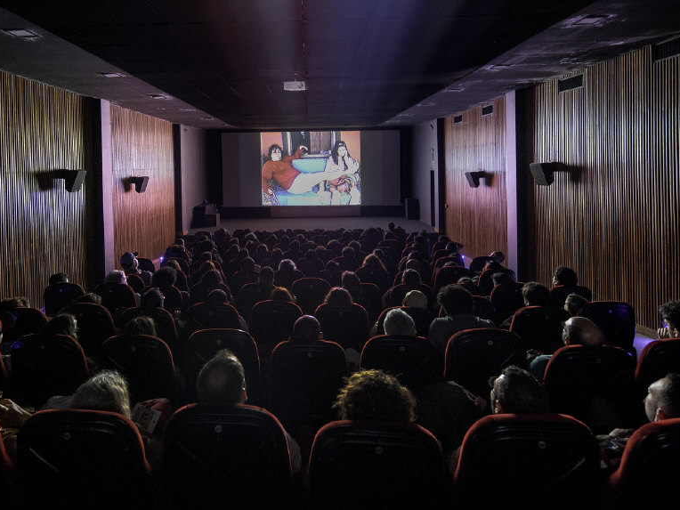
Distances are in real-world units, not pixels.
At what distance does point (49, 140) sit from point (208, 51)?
4.67m

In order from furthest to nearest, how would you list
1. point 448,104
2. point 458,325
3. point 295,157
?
point 295,157 > point 448,104 > point 458,325

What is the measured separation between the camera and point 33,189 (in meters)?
10.3

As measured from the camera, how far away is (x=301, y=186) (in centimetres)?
2435

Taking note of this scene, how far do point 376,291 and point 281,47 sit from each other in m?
3.04

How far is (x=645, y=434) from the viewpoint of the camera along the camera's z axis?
239 centimetres

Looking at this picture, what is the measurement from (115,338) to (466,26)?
4.56 m

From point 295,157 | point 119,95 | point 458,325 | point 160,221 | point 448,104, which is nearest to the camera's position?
point 458,325

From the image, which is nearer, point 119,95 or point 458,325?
point 458,325

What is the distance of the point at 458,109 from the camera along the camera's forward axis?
16.3 meters

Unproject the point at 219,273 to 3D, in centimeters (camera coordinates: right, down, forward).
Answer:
(-143, 22, 776)

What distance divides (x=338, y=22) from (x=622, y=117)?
15.0 ft

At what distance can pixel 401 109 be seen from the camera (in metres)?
15.8

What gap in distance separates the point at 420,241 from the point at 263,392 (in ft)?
27.3

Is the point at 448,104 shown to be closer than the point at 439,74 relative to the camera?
No

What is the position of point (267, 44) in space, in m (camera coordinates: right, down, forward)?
(-0.82, -2.38, 7.40)

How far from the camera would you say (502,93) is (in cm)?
1292

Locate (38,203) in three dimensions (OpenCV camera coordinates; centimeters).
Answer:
(-487, -83, 1048)

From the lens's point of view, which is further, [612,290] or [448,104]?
[448,104]

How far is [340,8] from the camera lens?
5899mm

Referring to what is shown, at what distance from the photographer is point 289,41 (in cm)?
730

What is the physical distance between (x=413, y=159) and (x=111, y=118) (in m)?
14.1

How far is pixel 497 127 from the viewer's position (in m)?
14.2
